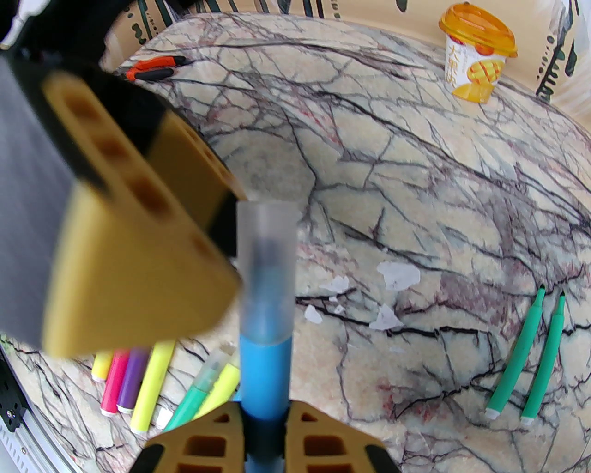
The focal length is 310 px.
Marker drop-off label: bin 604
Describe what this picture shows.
A gripper holds a blue marker with a clear cap over a marble-patterned surface, with more colourful markers, a small cup with an orange lid and an orange-and-black tool lying around.
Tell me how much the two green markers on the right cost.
I can't tell their price from the photo.
Tell me if the surface at [153, 297] is beyond 6 centimetres from the camera. Answer in JSON.
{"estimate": false}
The pen @ [264, 369] is how far from the camera in cm? Answer in JSON.
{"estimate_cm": 7.6}
From the camera's point of view, is the surface at [284, 148] or the surface at [484, 452] farther away? Answer in JSON.
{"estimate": "surface at [284, 148]"}
depth of the surface at [175, 203]
Give it in cm. Answer in JSON.
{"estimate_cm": 6.0}
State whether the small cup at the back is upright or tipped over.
Upright
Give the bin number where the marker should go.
Bin 604
